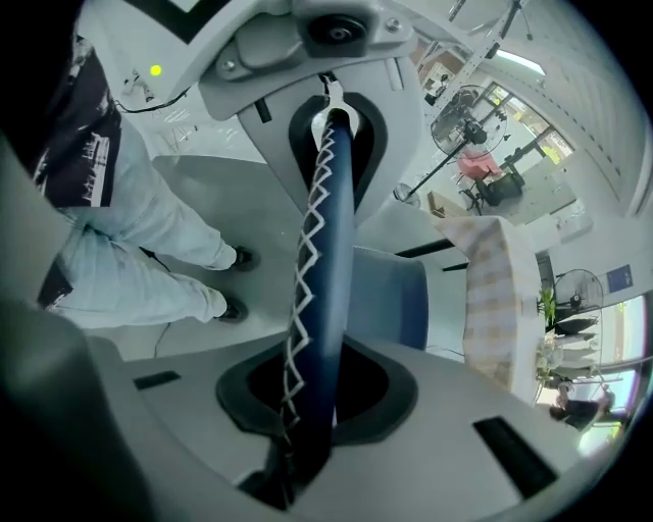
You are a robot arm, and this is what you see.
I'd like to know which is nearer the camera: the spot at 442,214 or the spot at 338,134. the spot at 338,134
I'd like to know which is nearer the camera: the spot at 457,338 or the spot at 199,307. the spot at 199,307
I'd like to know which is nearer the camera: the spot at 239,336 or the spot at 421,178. the spot at 239,336
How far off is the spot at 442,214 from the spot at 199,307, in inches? 98.8 in
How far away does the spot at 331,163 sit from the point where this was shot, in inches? 2.8 in
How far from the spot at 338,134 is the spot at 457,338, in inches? 71.7 in
